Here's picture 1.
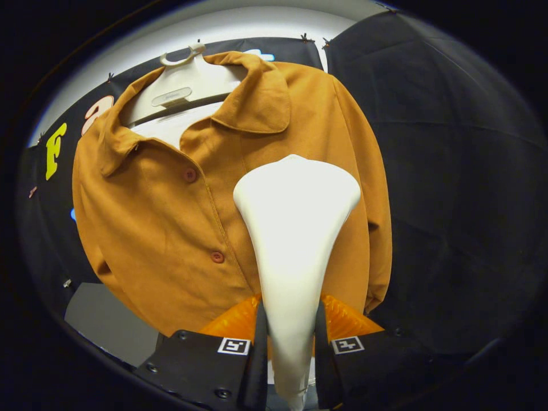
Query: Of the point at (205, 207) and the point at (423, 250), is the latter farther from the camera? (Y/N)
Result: Y.
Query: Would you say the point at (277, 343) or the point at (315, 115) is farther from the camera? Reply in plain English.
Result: The point at (315, 115) is deeper.
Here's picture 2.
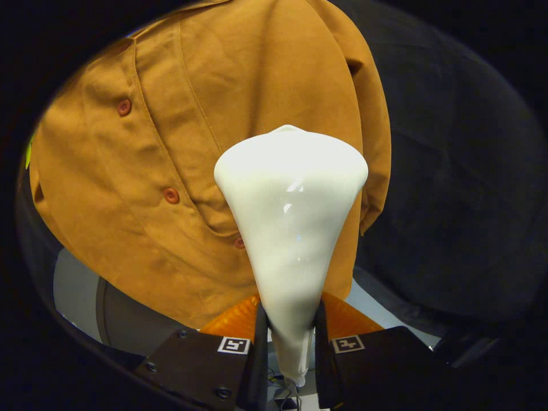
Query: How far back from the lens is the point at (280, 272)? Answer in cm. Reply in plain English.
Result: The point at (280, 272) sits about 10.2 cm away.
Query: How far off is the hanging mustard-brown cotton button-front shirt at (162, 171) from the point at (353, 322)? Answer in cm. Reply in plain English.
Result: Roughly 17.7 cm in a straight line.
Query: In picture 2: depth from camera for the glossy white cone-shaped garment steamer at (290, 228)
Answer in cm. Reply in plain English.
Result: Roughly 10.2 cm from the viewpoint.
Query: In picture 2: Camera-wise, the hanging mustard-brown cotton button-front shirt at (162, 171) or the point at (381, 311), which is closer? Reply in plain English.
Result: The hanging mustard-brown cotton button-front shirt at (162, 171) is the nearer one.
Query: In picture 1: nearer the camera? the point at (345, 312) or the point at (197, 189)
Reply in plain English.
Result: The point at (345, 312) is closer.
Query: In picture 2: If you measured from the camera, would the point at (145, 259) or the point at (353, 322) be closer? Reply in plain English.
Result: It looks like the point at (353, 322) is nearer.
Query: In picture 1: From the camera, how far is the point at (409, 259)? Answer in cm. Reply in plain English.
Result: I'd say 51.5 cm.
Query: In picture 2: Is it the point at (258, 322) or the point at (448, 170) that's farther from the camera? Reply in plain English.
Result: The point at (448, 170) is farther.
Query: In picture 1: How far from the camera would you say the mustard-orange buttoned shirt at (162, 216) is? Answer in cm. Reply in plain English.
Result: Around 17.3 cm.
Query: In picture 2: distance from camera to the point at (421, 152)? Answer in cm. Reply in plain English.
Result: Its depth is about 38.8 cm.
